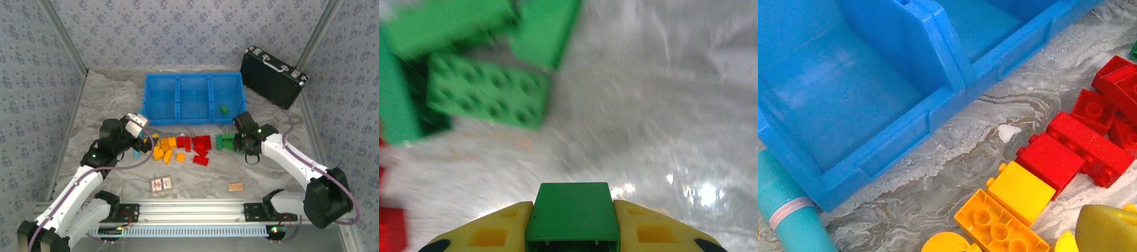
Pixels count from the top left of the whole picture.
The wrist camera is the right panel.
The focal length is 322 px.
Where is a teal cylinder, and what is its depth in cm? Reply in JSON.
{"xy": [796, 237], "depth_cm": 24.1}
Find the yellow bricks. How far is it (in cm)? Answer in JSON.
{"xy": [1000, 227], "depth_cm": 24.0}
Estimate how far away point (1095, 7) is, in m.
0.376
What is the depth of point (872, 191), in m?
0.290
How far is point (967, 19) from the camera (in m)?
0.392
